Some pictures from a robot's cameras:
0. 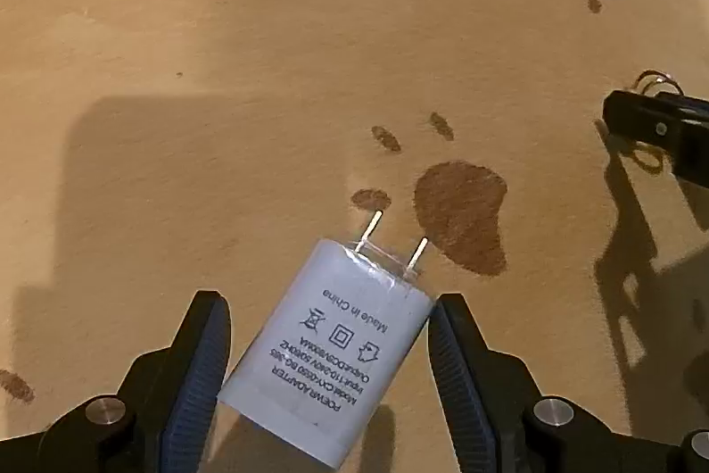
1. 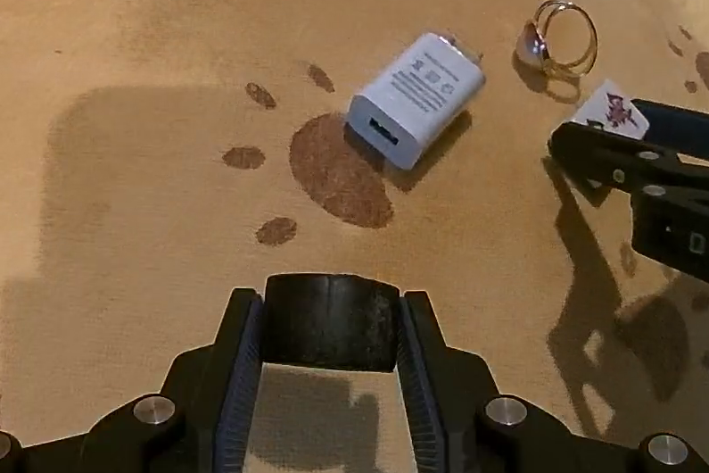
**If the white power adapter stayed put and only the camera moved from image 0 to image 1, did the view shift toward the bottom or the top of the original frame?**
the bottom

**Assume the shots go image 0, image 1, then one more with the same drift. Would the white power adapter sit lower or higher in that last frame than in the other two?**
higher

